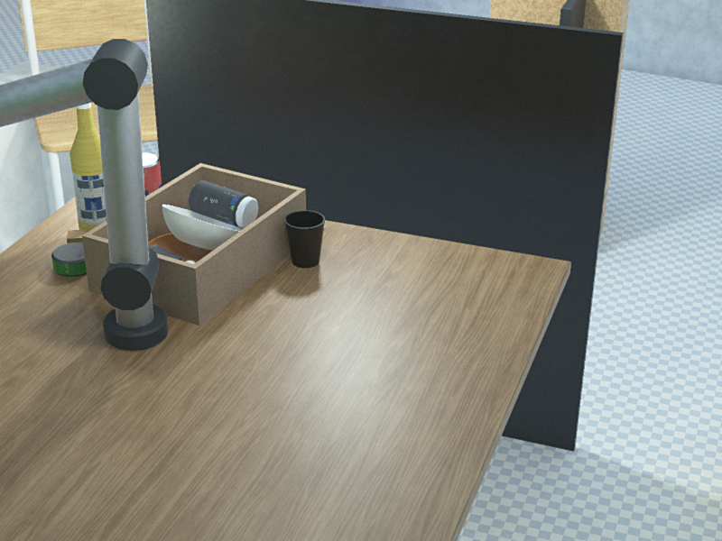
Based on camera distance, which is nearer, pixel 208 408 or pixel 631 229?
pixel 208 408

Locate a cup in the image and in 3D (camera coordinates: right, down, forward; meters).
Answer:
(305, 237), at (-0.109, -0.064, 2.347)

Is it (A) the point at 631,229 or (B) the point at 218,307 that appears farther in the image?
(A) the point at 631,229

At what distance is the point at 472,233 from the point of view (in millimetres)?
2835

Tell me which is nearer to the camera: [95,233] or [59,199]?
[95,233]

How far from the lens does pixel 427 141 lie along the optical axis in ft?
9.06

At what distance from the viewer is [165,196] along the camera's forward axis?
7.995ft

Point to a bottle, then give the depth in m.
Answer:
[87, 171], 2.406 m

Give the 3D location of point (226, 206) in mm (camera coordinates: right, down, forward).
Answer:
(-263, -124, 2341)

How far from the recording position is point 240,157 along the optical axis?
2958 mm

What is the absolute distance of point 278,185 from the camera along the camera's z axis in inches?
96.35

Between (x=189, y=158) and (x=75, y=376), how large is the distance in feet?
3.50

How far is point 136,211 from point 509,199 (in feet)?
3.39

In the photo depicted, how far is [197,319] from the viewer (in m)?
2.20

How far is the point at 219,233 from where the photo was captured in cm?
227.5

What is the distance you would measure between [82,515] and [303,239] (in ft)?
2.60

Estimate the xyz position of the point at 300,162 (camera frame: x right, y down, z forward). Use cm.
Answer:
(-14.5, -26.1, 290.6)

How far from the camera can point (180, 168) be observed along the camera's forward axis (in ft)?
9.96

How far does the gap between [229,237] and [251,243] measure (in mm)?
43
